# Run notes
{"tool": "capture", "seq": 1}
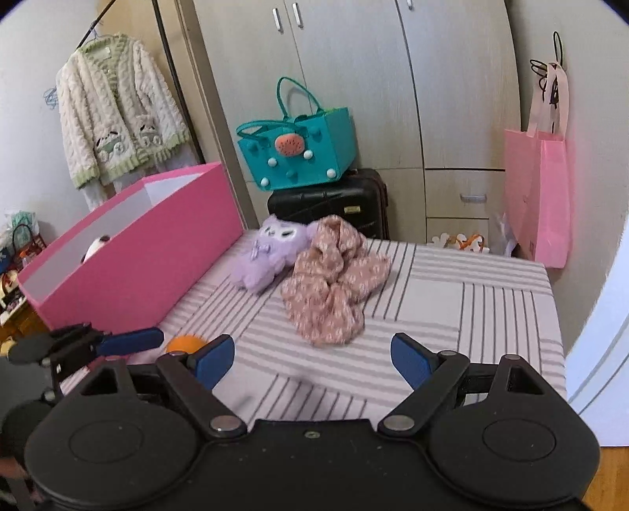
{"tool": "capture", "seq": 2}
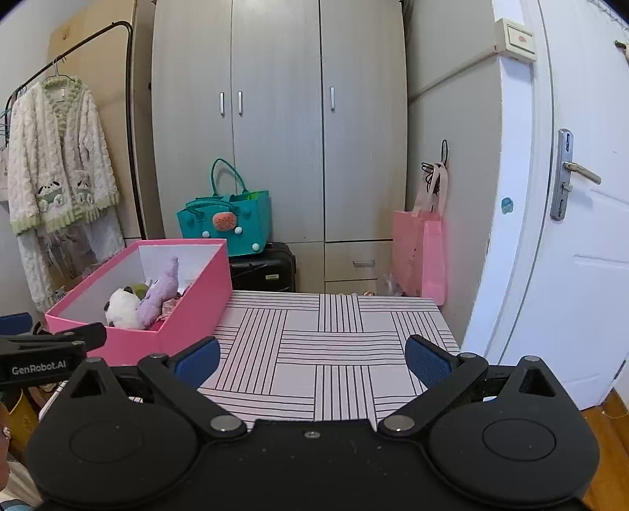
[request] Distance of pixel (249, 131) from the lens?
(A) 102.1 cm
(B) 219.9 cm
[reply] A
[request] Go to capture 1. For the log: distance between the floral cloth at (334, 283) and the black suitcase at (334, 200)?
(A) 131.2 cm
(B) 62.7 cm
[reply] B
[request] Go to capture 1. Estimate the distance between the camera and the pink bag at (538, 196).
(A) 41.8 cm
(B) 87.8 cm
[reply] A
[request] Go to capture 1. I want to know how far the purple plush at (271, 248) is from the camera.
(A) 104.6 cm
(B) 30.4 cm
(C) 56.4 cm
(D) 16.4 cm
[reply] B
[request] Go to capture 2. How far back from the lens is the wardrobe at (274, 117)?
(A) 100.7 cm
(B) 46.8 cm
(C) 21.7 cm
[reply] A
